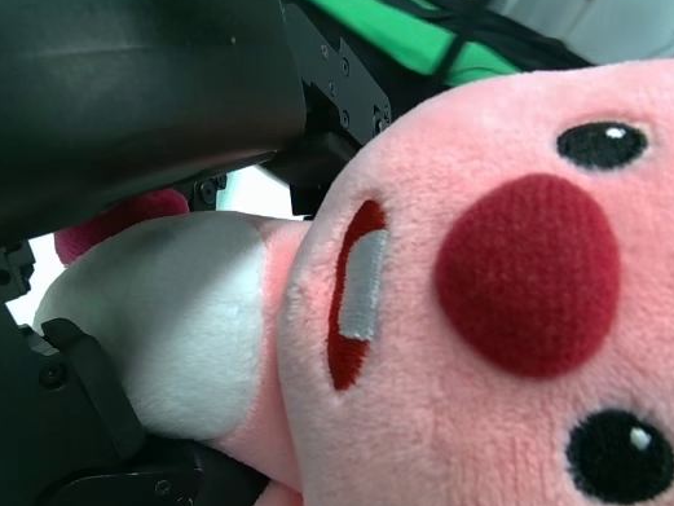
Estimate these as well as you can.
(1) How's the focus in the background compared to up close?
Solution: The background is blurry while the close-up subject is fairly sharp.
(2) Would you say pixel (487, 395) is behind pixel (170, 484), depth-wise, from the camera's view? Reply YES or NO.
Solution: NO
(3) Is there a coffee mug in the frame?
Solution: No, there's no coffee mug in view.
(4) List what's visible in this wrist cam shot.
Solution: Pink plush toy, black gripper parts, blurry green and black background items
